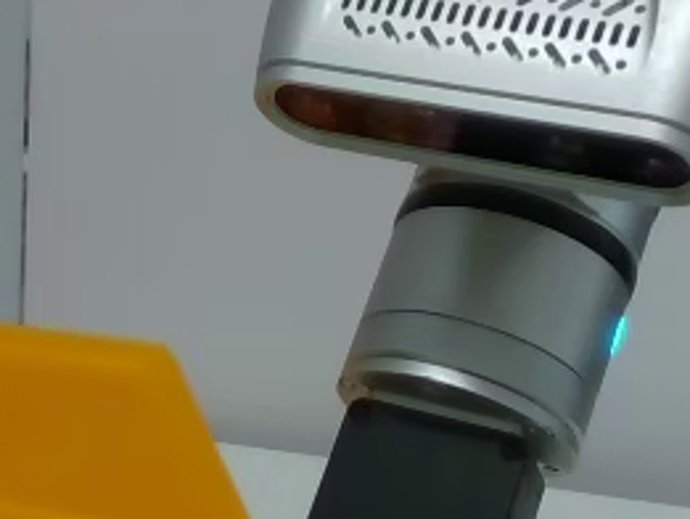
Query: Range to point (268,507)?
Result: The depth is 77.1 cm.
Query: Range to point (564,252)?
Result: The depth is 32.8 cm.
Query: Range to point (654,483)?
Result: The depth is 87.0 cm.
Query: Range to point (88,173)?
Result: The depth is 90.7 cm.
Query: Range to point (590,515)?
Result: The depth is 79.1 cm.
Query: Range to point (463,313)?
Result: The depth is 32.4 cm.
